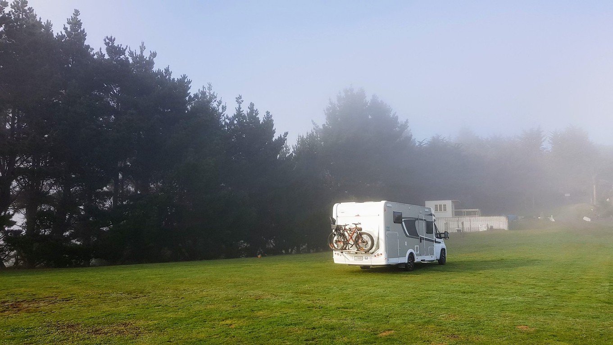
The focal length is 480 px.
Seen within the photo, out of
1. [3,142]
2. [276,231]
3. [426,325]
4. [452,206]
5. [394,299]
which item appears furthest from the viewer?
[452,206]

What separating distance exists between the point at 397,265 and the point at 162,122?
23.6m

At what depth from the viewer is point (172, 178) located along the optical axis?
31.6 metres

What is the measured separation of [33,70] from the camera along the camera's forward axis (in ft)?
94.9

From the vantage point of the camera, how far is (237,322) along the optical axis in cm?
875

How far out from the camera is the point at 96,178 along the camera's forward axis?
30906 mm

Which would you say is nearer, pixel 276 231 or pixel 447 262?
pixel 447 262

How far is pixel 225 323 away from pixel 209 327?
379 millimetres

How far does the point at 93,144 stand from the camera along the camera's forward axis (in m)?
30.4

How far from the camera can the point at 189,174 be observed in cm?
3131

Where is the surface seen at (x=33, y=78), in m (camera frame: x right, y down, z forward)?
(-16.42, -5.65, 28.73)

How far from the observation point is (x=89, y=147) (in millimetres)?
30312

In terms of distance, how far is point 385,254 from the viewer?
1650cm

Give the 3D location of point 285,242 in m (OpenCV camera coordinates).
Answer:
(-1.68, 5.55, 37.88)

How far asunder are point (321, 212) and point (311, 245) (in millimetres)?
2711

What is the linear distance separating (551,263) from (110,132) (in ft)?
86.1

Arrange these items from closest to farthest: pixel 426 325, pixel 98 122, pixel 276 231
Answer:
pixel 426 325, pixel 98 122, pixel 276 231

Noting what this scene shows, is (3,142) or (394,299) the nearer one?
(394,299)

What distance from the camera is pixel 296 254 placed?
33406 millimetres

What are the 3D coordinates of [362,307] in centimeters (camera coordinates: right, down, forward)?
(119, 289, 1022)

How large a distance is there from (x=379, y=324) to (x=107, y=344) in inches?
177

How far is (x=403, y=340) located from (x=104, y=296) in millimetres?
7908

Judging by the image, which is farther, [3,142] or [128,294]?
[3,142]
